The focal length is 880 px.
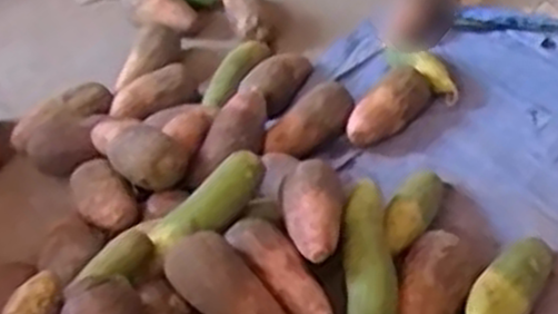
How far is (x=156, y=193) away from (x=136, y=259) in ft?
0.671

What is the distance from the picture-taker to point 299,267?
975mm

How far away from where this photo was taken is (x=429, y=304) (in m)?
0.981

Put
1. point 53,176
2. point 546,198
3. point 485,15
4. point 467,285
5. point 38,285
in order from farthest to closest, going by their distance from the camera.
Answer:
point 485,15, point 53,176, point 546,198, point 467,285, point 38,285

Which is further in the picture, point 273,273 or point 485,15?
point 485,15

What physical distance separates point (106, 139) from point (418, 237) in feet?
1.443

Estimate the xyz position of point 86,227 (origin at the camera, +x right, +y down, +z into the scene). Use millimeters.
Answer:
(-237, 86, 1114)

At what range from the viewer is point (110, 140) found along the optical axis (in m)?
1.180

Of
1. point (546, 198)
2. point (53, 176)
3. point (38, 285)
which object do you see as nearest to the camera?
point (38, 285)

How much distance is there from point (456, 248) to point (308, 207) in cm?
18.4

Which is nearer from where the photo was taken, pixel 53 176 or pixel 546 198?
pixel 546 198

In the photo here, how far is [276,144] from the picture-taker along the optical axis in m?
1.233

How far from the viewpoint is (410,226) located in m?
1.038

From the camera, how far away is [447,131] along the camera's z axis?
4.122 ft

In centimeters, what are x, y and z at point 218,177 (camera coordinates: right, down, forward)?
(-6.8, 2.3, 101.0)

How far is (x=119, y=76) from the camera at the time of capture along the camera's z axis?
1.428 m

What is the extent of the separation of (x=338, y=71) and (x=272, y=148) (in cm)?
24.0

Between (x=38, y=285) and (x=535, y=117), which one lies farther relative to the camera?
(x=535, y=117)

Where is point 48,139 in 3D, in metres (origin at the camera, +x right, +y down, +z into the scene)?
(-0.341, -0.027, 1.336)

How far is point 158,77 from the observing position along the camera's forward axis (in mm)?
1338

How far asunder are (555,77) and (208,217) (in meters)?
0.621

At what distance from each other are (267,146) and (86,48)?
1.695ft

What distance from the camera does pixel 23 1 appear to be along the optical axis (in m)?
1.653
